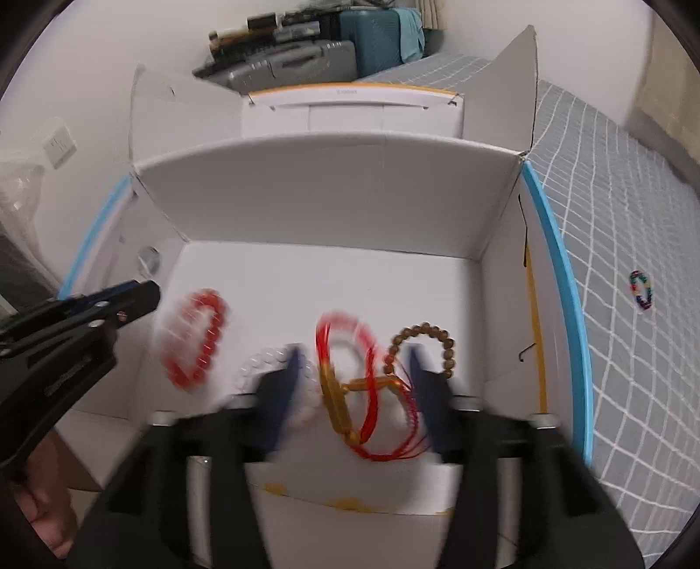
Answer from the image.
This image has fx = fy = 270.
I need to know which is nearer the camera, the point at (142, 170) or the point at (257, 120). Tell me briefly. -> That's the point at (142, 170).
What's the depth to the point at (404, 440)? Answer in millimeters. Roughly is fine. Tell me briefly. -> That's 168 millimeters.
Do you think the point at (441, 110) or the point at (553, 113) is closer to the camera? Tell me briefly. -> Closer: the point at (441, 110)
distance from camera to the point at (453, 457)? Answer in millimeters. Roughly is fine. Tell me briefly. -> 64 millimeters.
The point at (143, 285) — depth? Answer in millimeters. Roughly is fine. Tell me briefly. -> 120 millimeters or so.
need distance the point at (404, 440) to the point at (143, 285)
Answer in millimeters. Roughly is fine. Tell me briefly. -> Around 198 millimeters, point to point.
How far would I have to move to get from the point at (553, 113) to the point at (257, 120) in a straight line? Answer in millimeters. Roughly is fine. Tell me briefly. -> About 821 millimeters.
